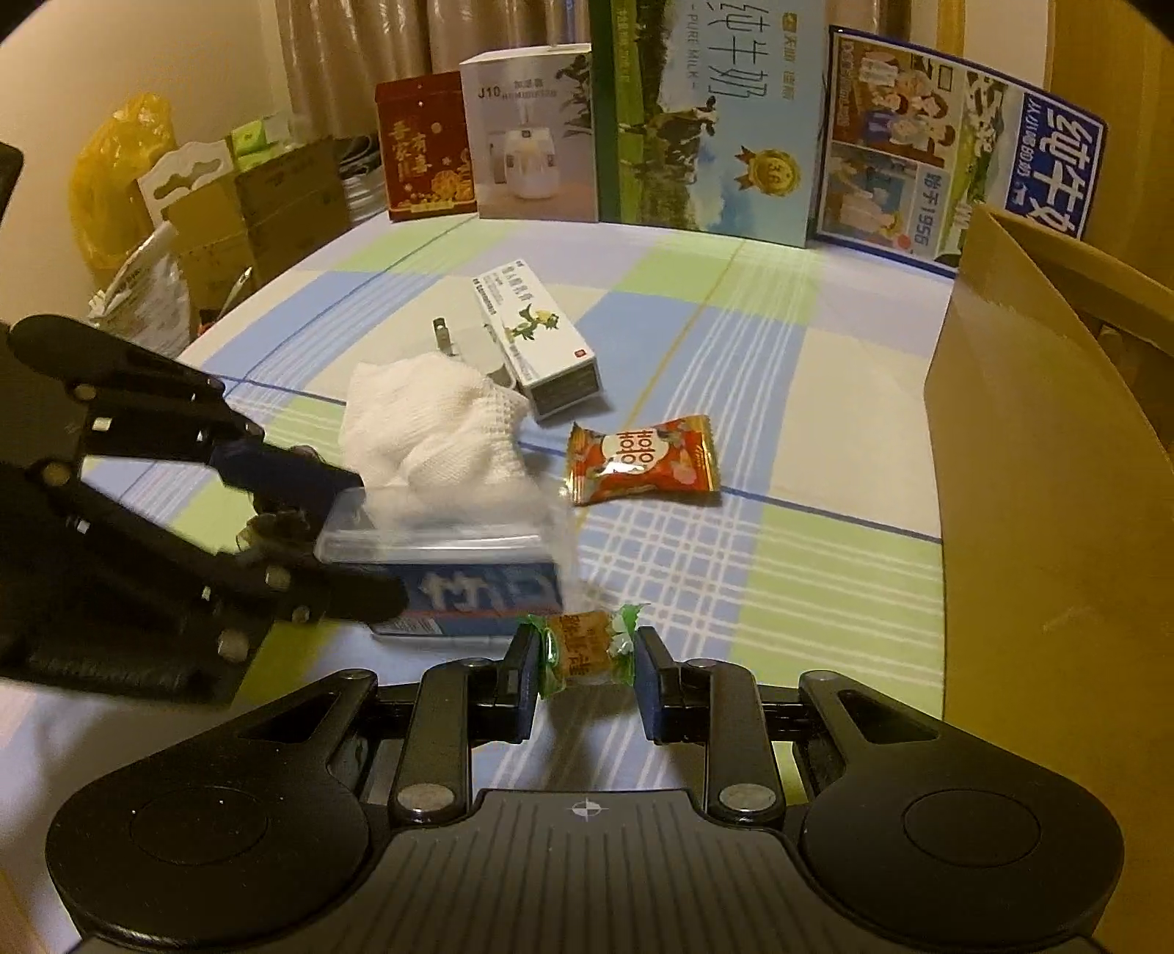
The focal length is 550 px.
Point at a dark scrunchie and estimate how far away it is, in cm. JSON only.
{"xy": [282, 525], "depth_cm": 19.1}
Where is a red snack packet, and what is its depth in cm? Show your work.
Pixel: (642, 458)
Edges: (565, 462), (716, 460)
Apparent span = √((716 - 565)² + (462 - 460)²) = 151 px
Real span ≈ 6.8 cm
Depth = focal length × real span / apparent span = 550 × 6.8 / 151 = 24.8 cm
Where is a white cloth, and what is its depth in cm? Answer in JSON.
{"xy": [434, 434], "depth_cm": 21.7}
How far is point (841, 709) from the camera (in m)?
0.075
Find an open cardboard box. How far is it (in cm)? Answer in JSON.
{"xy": [1041, 478], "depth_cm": 12.1}
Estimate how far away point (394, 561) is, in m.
0.140
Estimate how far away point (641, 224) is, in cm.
47.8
